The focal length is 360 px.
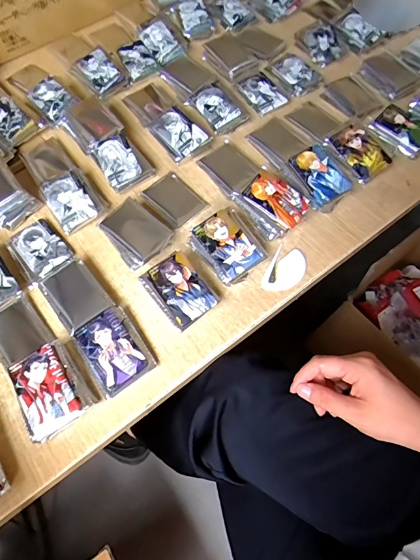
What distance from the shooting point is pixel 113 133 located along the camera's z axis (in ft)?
1.860

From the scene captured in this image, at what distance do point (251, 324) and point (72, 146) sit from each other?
0.410 meters

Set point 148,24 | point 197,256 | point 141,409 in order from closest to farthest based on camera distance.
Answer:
1. point 141,409
2. point 197,256
3. point 148,24

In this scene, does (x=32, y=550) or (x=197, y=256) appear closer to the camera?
(x=197, y=256)

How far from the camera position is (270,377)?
42.6 cm

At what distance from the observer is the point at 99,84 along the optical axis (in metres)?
0.631

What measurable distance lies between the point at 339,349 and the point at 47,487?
678mm

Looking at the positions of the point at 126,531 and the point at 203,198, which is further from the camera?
the point at 126,531

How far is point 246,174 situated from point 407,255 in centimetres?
72.5

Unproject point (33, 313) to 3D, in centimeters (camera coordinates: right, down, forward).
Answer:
(-22.3, 4.3, 46.1)

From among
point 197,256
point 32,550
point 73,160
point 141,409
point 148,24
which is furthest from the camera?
point 32,550

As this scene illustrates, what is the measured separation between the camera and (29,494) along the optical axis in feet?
1.224

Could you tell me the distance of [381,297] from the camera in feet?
2.955

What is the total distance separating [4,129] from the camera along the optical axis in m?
0.590

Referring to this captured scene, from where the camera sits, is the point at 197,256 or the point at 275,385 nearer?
the point at 275,385

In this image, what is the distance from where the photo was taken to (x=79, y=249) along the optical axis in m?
0.509

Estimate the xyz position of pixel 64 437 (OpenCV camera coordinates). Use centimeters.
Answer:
(-15.9, 17.2, 39.9)

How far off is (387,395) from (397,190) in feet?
1.150

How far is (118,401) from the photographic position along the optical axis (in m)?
0.410

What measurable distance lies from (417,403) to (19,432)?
426 millimetres

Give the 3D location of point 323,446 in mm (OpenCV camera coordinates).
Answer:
(126, 185, 406)

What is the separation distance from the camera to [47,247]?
49.9cm

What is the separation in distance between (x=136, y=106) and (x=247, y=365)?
472mm
